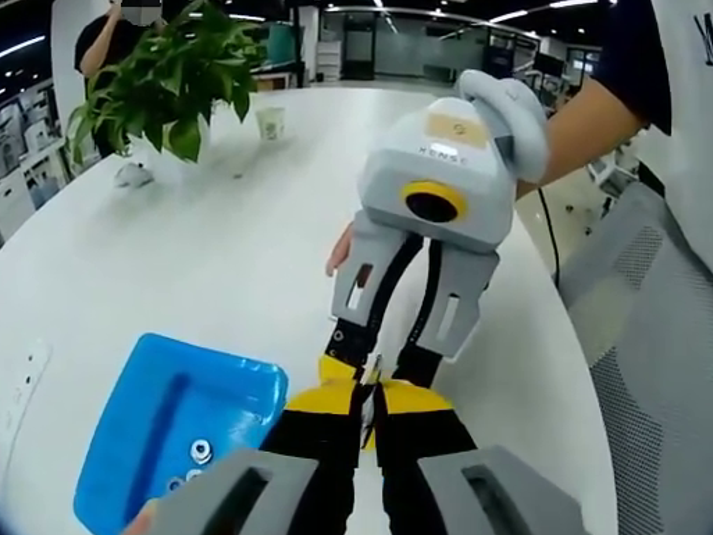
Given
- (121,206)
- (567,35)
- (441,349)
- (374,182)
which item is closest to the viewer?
(374,182)

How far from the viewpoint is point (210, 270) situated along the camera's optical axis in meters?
0.311

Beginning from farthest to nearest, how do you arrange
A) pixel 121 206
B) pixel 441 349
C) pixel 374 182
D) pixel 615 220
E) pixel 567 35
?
pixel 567 35 > pixel 121 206 > pixel 615 220 > pixel 441 349 > pixel 374 182

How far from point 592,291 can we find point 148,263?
0.547 meters

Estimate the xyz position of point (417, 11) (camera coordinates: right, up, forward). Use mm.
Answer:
(1171, 5007, 4047)

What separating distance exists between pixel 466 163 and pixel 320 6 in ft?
21.813

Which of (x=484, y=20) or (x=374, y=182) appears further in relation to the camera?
(x=484, y=20)

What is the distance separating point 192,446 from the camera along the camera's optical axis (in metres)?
0.162

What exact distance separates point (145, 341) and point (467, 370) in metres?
0.259

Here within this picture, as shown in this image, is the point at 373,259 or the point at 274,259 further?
the point at 274,259

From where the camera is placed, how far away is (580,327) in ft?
0.855

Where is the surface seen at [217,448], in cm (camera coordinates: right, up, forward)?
(-10.1, -13.3, 16.7)

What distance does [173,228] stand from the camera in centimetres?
37.3

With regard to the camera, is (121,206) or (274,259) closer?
(274,259)

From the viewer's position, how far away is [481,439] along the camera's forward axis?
0.584 ft

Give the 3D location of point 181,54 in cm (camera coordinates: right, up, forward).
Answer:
(-25.7, 29.9, 28.1)

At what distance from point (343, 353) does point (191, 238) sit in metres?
0.311

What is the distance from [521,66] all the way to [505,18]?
3.576ft

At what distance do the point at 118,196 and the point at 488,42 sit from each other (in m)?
6.466

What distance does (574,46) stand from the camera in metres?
3.469

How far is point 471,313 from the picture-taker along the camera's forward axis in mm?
147

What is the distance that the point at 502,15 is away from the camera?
358.6 centimetres

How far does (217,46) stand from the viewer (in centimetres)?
33.7
